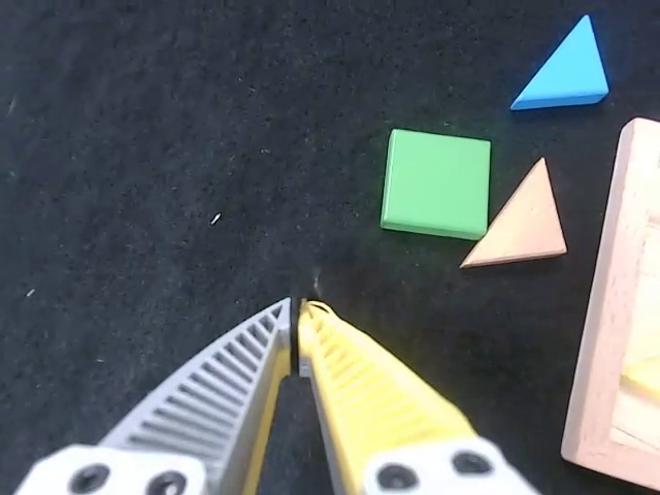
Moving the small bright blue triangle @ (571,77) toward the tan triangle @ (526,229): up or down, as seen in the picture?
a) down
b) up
a)
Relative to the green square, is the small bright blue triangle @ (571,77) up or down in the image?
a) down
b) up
b)
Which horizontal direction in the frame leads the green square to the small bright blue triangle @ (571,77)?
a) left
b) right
b)
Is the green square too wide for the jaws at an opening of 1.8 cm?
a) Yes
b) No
a)
